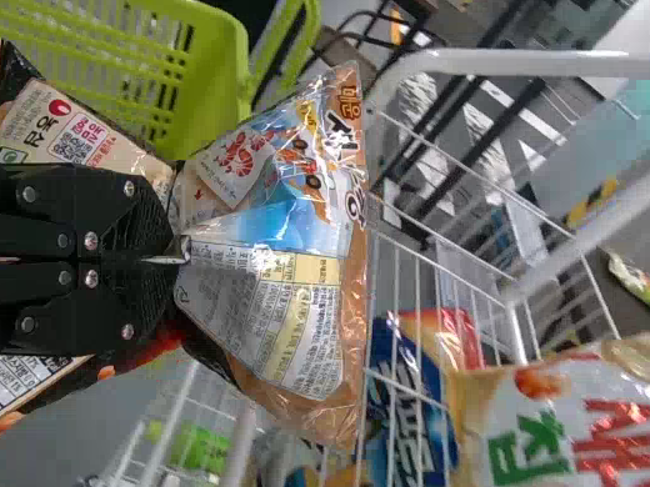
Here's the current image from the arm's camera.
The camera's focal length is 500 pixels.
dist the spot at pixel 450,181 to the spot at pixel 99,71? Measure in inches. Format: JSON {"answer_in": 83.2}
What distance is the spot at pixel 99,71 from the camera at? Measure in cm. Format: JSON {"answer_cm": 51.4}
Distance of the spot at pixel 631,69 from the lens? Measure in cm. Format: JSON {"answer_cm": 37.1}
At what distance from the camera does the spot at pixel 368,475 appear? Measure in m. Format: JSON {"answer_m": 0.400}
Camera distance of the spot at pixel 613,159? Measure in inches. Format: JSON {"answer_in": 81.0}
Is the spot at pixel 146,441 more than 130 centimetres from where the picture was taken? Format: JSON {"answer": false}
